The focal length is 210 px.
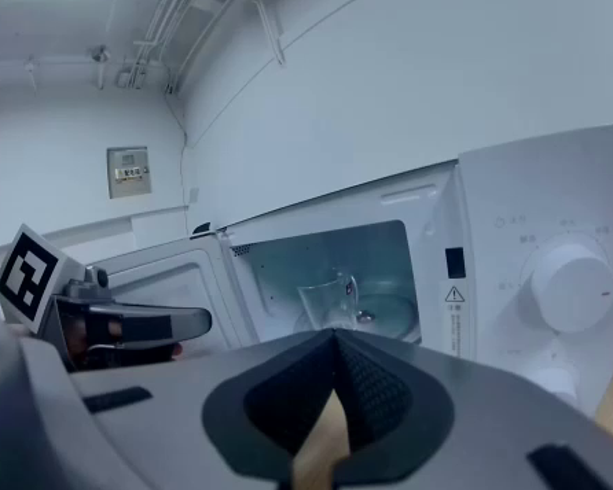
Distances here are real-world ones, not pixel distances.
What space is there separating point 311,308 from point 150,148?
2.79 metres

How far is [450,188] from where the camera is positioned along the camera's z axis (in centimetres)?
10.9

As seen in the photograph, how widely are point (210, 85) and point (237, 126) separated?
77.2 cm

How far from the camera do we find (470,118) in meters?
0.58

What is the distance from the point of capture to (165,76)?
6.112 ft

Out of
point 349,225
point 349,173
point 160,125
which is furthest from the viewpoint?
point 160,125

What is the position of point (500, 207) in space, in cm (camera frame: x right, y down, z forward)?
(8.8, -1.6, 7.0)

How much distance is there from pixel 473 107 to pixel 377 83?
0.46 metres

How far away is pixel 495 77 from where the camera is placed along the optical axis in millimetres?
456

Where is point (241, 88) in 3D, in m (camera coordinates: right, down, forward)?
(-0.576, -1.269, 1.428)

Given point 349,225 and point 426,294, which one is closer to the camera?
point 426,294

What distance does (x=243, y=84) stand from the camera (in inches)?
55.00

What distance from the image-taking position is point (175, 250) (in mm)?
293

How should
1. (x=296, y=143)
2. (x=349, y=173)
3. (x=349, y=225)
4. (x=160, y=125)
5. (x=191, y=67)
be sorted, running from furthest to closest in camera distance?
(x=160, y=125)
(x=191, y=67)
(x=296, y=143)
(x=349, y=173)
(x=349, y=225)

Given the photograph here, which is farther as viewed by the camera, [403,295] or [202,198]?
[202,198]

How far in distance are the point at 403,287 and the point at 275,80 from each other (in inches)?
59.10

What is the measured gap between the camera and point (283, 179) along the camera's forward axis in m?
1.34

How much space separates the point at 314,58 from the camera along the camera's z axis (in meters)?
0.95

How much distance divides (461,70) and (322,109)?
72.9 cm

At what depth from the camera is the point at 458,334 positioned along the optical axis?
130 mm

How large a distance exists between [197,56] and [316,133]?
2080mm

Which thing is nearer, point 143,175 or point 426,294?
point 426,294

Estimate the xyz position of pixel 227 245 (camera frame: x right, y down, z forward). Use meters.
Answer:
(-0.130, 0.001, 0.337)
